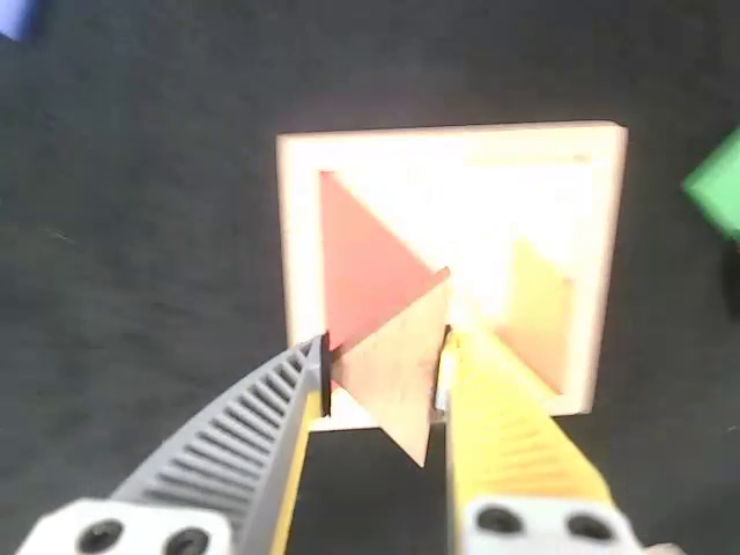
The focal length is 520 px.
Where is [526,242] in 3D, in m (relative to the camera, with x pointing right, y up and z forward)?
(0.065, 0.011, 0.202)

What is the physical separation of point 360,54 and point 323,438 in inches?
6.04

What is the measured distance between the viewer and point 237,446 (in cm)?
9.1

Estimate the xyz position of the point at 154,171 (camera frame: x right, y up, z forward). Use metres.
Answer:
(-0.074, 0.036, 0.191)

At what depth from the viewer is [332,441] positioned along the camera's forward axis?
0.739ft

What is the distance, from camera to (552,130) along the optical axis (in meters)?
0.189

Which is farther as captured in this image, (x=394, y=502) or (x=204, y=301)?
(x=394, y=502)

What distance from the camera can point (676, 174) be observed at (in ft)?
0.663

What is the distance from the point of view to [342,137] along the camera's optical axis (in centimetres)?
19.1

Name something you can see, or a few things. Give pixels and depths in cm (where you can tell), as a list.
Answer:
- tray [298,220]: 19.4 cm
- tan triangle [389,377]

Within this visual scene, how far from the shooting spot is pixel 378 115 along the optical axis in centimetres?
19.0

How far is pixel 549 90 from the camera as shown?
7.51 inches

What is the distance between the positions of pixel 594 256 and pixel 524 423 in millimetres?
126

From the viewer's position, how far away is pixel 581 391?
22.1 centimetres

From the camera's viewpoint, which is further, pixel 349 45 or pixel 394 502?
pixel 394 502

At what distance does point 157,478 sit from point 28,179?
15.2cm

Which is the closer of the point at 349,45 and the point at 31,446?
the point at 349,45

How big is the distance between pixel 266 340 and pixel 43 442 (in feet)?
0.336
